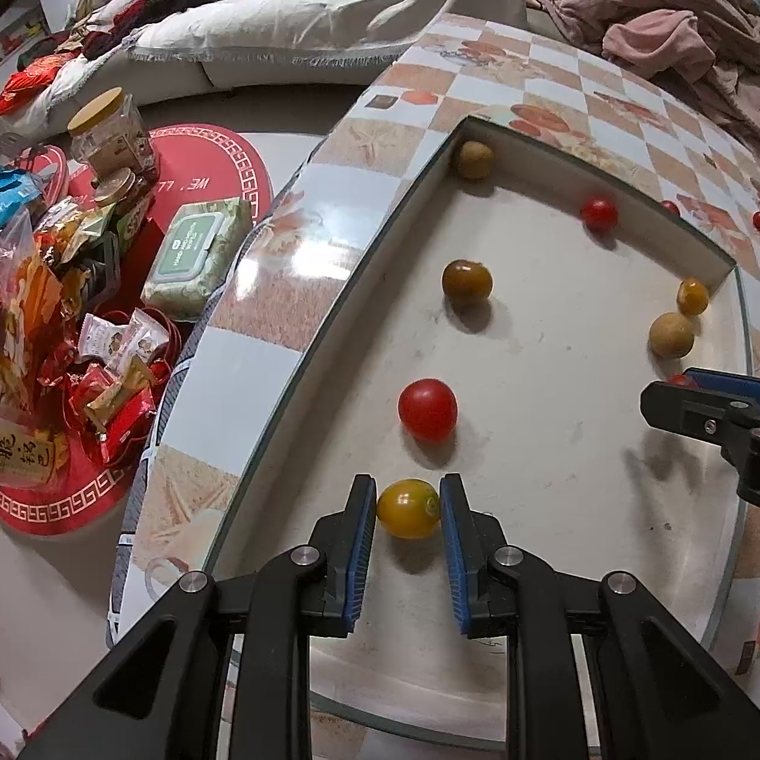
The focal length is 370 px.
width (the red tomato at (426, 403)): 2.2 centimetres
